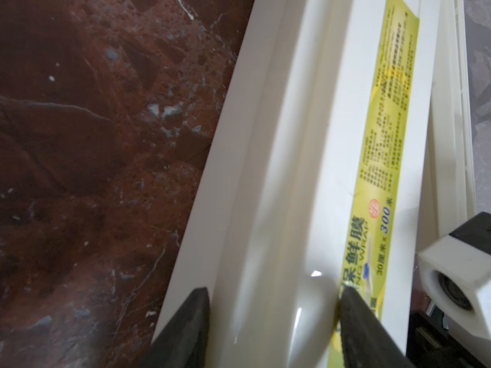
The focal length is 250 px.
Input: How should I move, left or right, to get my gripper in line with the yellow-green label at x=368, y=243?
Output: right
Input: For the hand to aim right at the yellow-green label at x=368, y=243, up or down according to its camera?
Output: up
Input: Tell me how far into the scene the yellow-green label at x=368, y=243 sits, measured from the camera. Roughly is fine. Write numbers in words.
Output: ten centimetres
